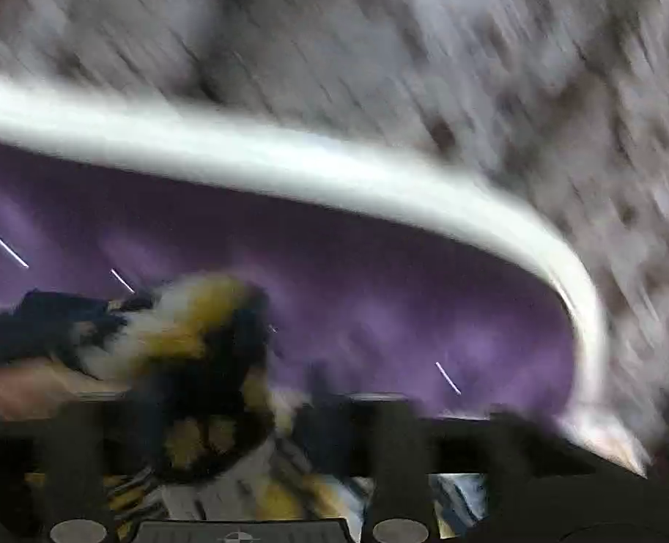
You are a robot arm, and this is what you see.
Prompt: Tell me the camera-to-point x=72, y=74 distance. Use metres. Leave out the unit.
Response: 0.365

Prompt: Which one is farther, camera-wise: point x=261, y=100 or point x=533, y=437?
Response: point x=261, y=100

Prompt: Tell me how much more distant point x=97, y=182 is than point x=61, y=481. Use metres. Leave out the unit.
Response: 0.290

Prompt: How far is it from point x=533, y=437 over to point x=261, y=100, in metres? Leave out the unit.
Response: 0.367

